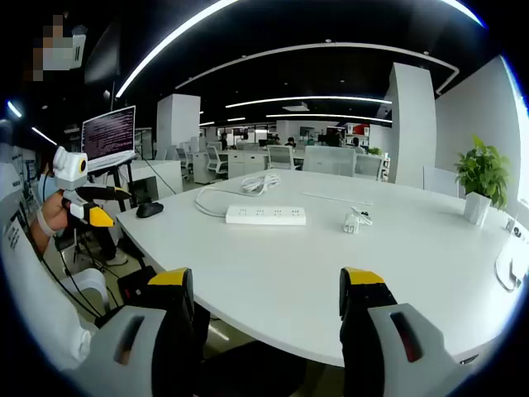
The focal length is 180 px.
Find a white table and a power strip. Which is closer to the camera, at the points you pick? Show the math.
White table: at (273, 274), depth ~ 26.3 cm
Power strip: at (266, 215), depth ~ 43.9 cm
Compare the depths: 26.3 < 43.9
Closer to the camera: white table
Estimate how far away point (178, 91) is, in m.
3.980
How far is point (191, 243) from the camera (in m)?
0.341
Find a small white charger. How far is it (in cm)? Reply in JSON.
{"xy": [355, 220], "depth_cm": 38.3}
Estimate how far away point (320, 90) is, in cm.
403.8
